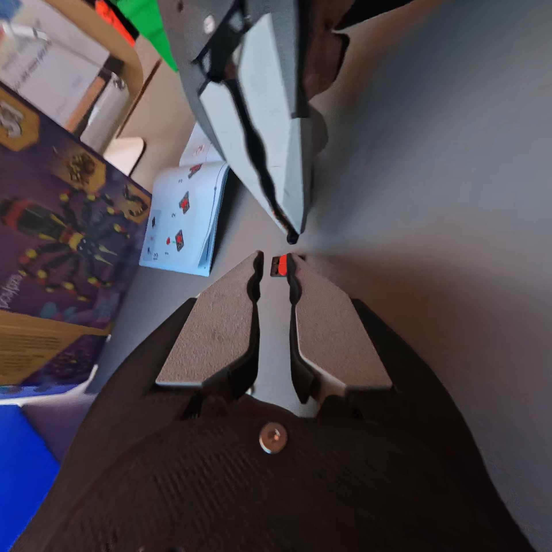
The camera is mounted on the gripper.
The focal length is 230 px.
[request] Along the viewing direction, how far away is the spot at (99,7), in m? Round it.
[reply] Roughly 1.49 metres from the viewpoint.
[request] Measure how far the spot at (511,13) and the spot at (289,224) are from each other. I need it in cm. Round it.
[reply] Close to 24 centimetres.
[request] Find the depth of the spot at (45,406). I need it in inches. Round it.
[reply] It's about 9 inches away.
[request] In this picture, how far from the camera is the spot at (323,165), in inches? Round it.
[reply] It's about 8 inches away.
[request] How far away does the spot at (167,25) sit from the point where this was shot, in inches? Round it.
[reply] The depth is 5 inches.
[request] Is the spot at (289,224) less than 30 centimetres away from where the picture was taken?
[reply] Yes
